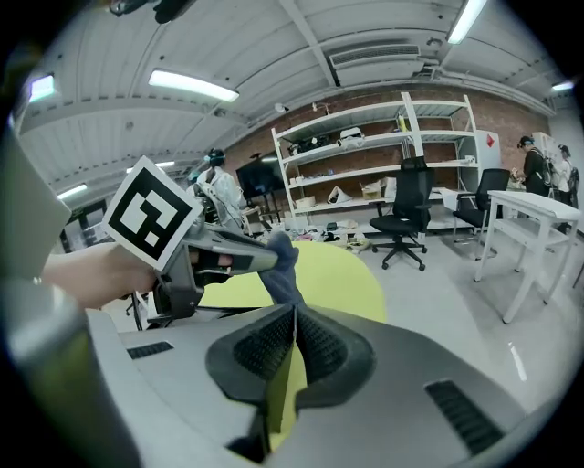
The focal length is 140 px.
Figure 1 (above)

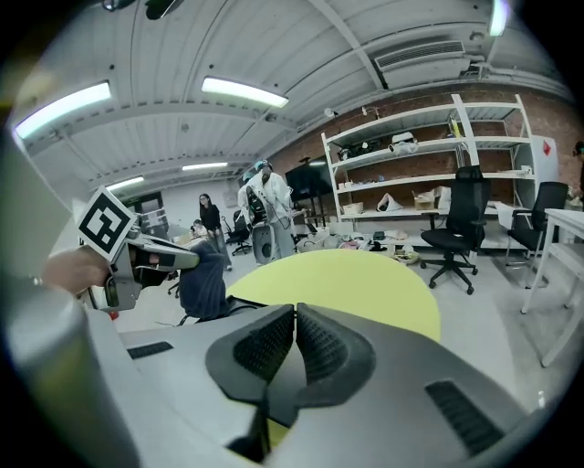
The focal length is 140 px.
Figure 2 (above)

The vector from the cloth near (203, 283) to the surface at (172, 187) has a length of 612 cm.
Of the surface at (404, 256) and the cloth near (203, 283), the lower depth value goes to the cloth near (203, 283).
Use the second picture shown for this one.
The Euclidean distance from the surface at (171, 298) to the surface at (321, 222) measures 358 cm.
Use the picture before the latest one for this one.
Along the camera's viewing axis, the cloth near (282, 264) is 21 cm out.
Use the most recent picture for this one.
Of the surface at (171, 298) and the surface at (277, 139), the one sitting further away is the surface at (277, 139).
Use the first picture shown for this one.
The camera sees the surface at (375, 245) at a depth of 170 cm.
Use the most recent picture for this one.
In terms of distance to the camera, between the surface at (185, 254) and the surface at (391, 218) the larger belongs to the surface at (391, 218).
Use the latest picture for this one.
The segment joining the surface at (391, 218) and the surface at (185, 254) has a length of 292 cm.
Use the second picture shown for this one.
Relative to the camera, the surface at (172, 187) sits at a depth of 398 cm.
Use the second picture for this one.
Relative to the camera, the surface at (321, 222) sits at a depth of 329 cm.
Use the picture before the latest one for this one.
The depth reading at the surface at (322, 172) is 256 cm.
